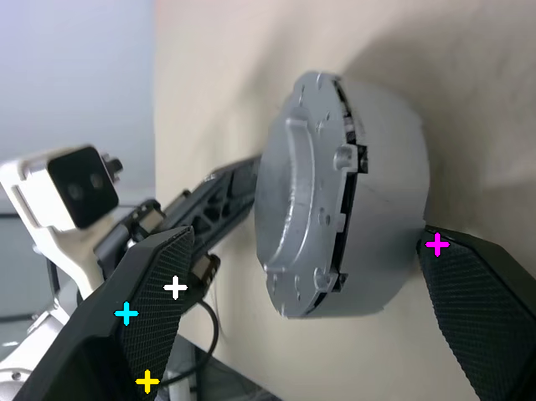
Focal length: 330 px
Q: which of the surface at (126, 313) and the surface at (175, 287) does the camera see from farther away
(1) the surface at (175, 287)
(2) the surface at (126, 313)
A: 1
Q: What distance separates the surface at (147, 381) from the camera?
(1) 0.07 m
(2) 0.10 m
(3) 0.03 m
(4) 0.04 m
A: 1
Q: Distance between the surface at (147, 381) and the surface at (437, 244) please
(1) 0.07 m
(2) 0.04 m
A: 1
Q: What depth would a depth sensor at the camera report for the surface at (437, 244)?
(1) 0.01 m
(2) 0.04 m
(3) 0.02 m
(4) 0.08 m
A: 4
